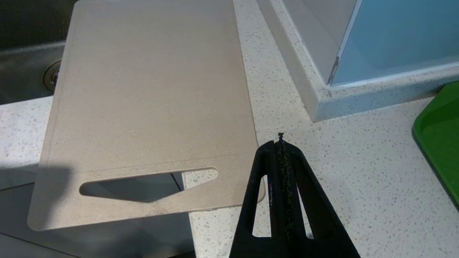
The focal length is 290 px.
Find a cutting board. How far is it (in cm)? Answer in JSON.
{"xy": [150, 116], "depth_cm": 35.4}
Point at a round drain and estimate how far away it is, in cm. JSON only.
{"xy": [48, 81], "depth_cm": 66.2}
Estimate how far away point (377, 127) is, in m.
0.360
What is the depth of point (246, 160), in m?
0.329
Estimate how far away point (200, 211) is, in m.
0.307
